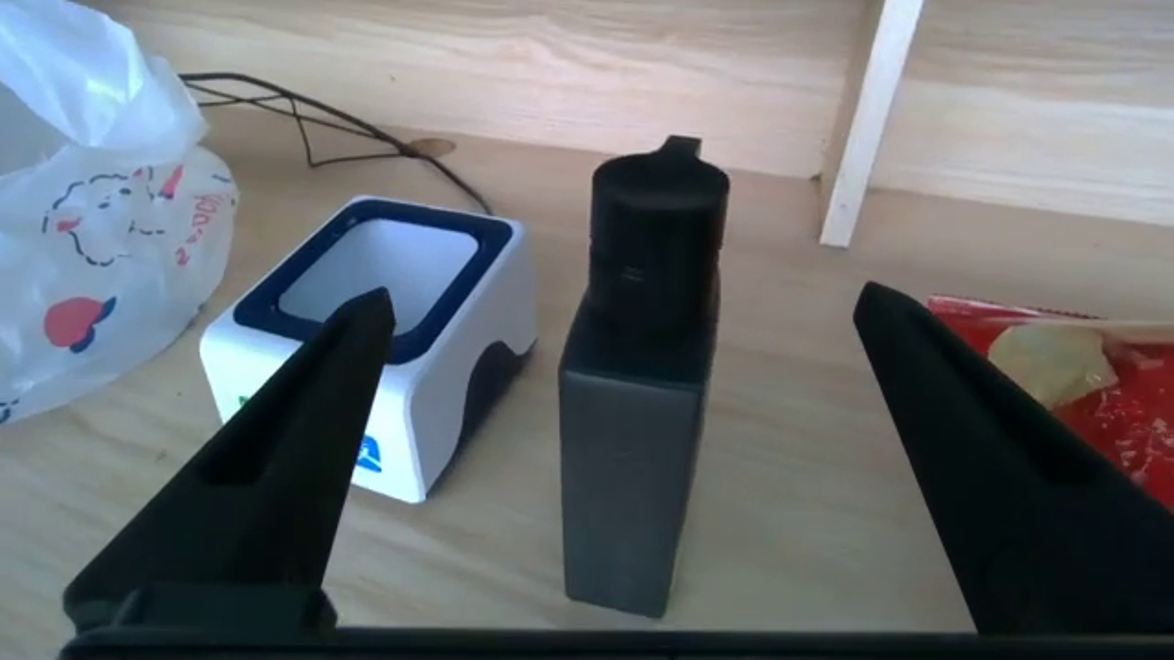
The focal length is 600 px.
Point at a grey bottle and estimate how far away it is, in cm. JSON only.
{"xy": [631, 483], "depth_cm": 14.9}
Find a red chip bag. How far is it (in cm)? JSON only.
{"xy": [1081, 365], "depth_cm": 19.4}
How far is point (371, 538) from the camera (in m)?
0.22
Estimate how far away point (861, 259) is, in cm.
35.9
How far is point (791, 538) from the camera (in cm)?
21.5
